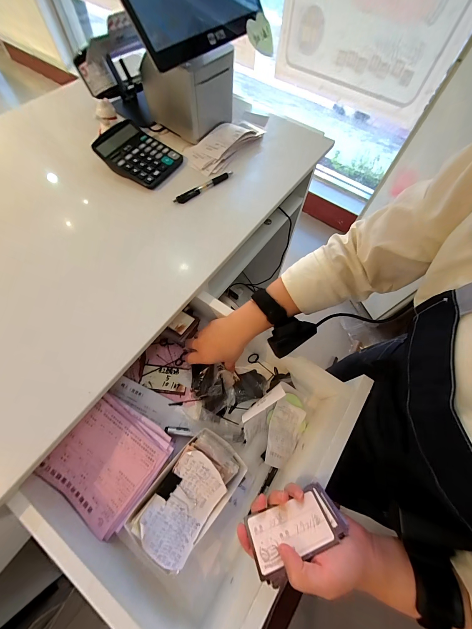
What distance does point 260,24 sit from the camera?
0.46 meters

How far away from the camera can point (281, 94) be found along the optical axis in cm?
215.6

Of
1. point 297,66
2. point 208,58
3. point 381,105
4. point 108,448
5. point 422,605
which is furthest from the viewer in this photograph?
point 297,66

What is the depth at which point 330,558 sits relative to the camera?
0.24 metres

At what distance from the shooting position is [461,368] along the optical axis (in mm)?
191

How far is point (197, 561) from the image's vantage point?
347mm

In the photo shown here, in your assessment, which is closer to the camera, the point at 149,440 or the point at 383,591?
the point at 383,591

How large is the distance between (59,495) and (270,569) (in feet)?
1.00

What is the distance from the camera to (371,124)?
197.0 cm

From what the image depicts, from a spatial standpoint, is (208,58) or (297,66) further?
(297,66)

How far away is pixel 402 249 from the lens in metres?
0.26

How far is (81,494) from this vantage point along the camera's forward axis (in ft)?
1.15

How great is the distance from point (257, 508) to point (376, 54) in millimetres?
1584

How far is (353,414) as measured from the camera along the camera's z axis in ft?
1.18

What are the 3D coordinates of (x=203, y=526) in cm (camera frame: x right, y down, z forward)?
(-4.4, 28.8, 33.2)

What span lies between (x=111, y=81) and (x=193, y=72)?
7.29 inches

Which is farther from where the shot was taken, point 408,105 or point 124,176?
point 408,105

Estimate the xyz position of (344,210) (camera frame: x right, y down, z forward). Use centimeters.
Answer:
(67.3, -65.0, 152.4)

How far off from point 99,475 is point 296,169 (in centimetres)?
72.7

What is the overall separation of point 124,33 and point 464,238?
0.65 m

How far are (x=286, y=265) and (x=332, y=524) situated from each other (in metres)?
1.63

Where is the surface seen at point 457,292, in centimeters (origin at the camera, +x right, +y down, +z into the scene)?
(18.7, -1.8, 20.6)

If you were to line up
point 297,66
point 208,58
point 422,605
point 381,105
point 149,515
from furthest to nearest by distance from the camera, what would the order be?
point 297,66
point 381,105
point 208,58
point 149,515
point 422,605
